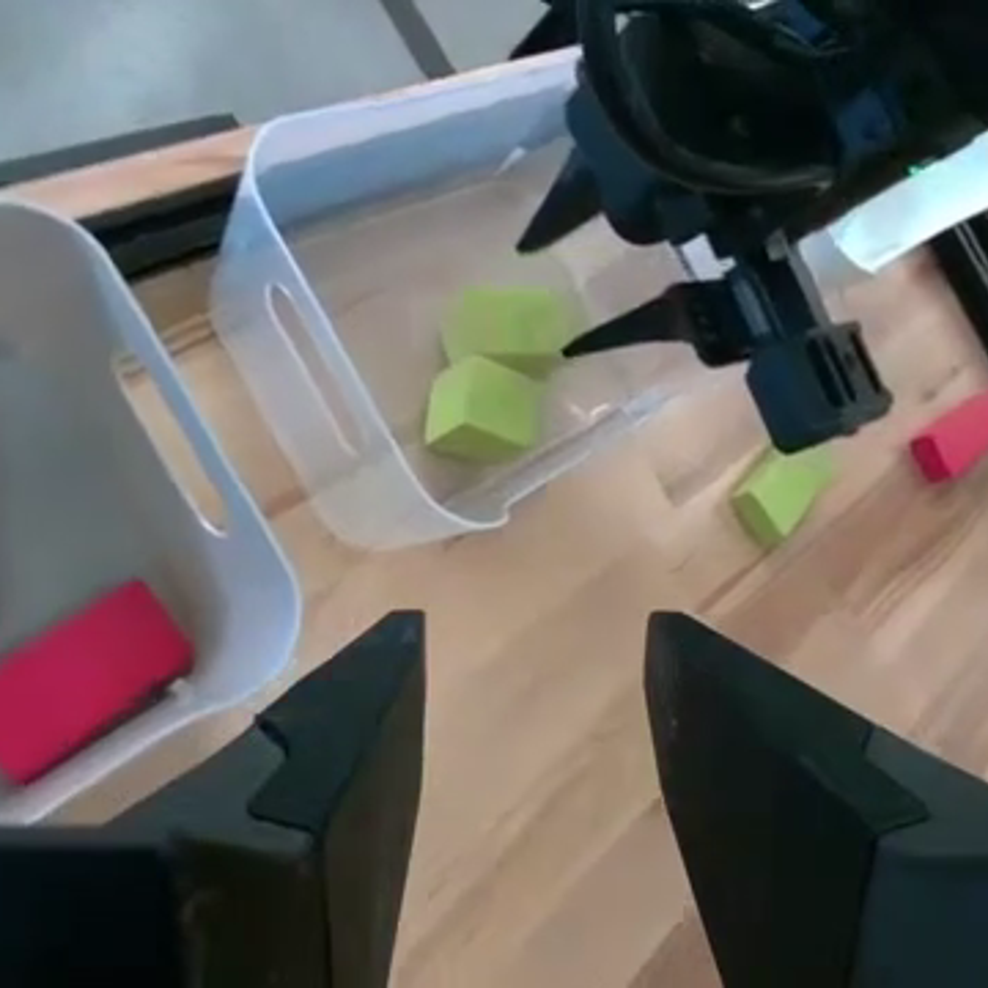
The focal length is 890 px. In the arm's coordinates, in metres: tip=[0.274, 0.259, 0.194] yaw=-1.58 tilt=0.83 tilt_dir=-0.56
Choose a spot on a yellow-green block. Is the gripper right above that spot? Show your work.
Yellow-green block: at (484, 399)
Spot straight below the gripper: (187, 749)
Error right in the image ≈ 0.090 m
Error up in the image ≈ 0.127 m
Image right, in the arm's axes = (cos(yaw), sin(yaw)) = (cos(-1.58), sin(-1.58)) = (-0.009, -1.000)
Image up, in the arm's axes = (-sin(yaw), cos(yaw)) = (1.000, -0.009)
Move = error right × image right + error up × image up = 0.090 × (-0.009, -1.000) + 0.127 × (1.000, -0.009) = (0.126, -0.091) m
Target = tip + move = (0.274, 0.259) + (0.126, -0.091) = (0.400, 0.168) m
Length of the move = √(0.126² + (-0.091)²) = 0.155 m
Lined up (within 0.02 m)? 0.155 ≥ 0.02, so no
